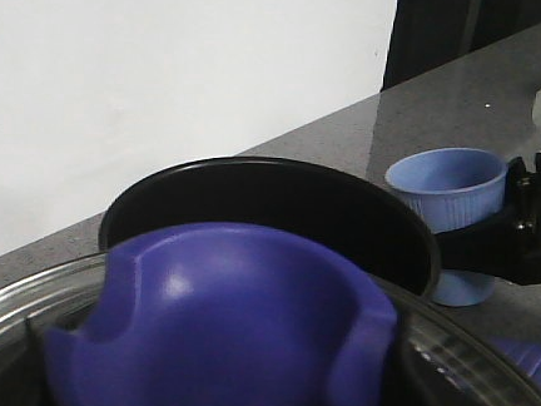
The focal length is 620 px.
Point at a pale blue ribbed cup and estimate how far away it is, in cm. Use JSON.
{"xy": [458, 198], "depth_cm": 44.4}
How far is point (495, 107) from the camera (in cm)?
83.6
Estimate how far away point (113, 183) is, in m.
0.575
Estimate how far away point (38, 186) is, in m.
0.516
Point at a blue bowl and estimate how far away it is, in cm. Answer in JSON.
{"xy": [219, 371], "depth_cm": 10.9}
